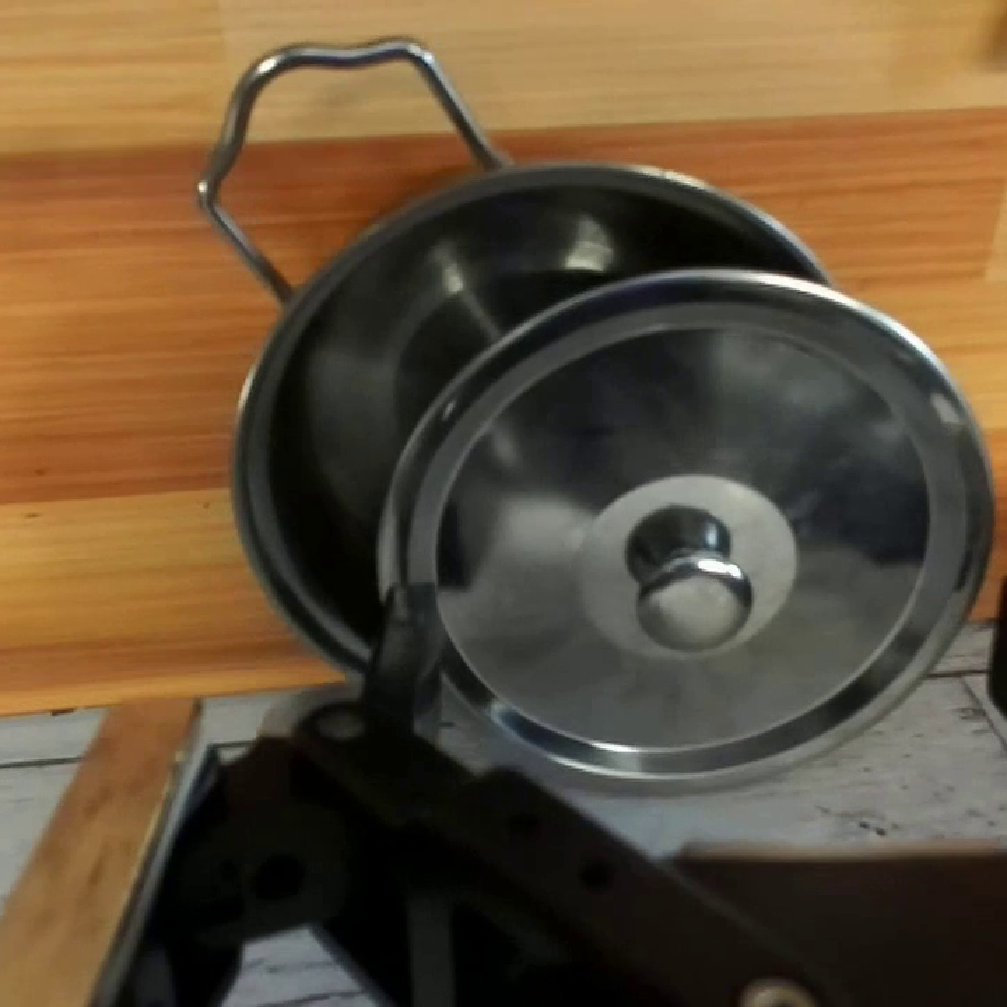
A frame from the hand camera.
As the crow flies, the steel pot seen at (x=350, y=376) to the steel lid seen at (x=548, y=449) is 3.5 centimetres.
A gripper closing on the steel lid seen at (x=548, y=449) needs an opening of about 9.2 centimetres.
